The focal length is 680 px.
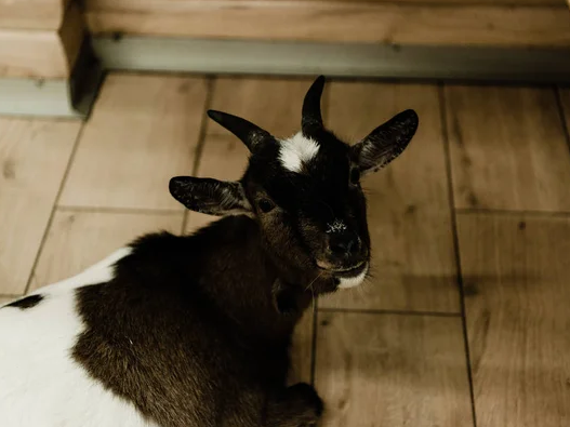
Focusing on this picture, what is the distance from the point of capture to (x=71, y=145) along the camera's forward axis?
2156 millimetres

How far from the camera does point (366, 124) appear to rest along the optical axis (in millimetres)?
2178

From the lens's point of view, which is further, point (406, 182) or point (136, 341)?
point (406, 182)

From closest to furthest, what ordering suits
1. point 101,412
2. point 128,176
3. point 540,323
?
point 101,412
point 540,323
point 128,176

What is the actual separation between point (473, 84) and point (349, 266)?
4.12 feet

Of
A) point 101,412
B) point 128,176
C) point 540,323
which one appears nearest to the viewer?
point 101,412

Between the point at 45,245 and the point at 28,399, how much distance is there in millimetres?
775

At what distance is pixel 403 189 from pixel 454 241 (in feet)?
0.74

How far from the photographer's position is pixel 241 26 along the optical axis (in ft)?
7.33

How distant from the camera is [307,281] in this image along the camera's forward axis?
1.40 metres

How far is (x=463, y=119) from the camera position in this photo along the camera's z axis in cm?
219

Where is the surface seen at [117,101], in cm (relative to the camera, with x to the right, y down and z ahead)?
(-56, -38, 227)

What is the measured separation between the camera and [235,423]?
1.46 metres

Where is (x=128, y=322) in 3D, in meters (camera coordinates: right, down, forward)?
(-0.32, 0.22, 1.36)

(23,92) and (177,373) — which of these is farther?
(23,92)

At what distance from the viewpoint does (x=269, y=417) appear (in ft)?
5.03

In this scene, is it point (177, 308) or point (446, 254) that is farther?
point (446, 254)

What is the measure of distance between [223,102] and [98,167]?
0.46 metres

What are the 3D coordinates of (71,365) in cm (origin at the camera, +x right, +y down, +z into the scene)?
(-40, 29, 128)

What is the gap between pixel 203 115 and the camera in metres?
2.21

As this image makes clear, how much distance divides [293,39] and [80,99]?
2.42ft

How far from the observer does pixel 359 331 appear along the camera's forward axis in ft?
5.80

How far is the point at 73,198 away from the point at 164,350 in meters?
0.83
